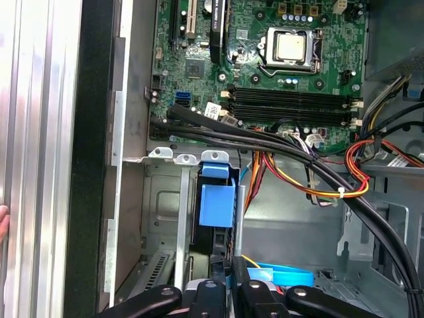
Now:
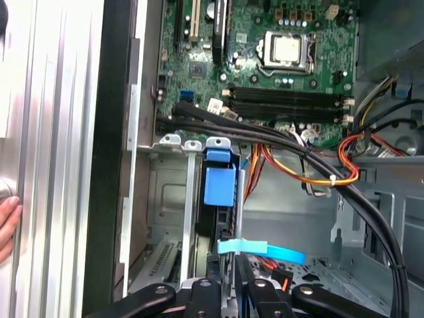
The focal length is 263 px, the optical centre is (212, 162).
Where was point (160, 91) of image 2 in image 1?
[154, 93]
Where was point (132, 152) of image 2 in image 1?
[118, 167]
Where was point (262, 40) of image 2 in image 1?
[264, 36]
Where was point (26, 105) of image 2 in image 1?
[12, 106]
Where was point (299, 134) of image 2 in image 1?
[304, 139]
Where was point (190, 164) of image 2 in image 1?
[184, 179]
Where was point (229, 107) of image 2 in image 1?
[228, 110]
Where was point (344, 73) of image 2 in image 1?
[353, 73]
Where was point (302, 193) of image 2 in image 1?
[306, 201]
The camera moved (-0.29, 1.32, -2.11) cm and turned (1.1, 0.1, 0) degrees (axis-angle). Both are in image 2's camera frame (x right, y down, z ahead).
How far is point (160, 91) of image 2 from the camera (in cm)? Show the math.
Match in image 1: (154, 93)
Lens distortion: small
With the camera's turn undone = (154, 93) rotated by (-1.1, -0.1, 0) degrees = (154, 98)
Shift in y = 98 - 91 = 7 px, too small to triangulate
Depth by eye ≈ 31.8 cm
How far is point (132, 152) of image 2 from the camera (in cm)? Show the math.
Match in image 1: (118, 167)
Lens distortion: small
With the camera's turn undone = (118, 167) rotated by (-1.1, -0.1, 0) degrees = (117, 172)
Shift in y = 172 - 152 = 20 px
Pixels from centre = 172 - 162 = 10 px
Depth = (focal length * move down - pixels from centre * move ahead) / shift = (263 * 1.32 - 10 * (-2.11)) / 20 = (347.16 - (-21.1)) / 20 = 368.26 / 20 = 18.4 cm
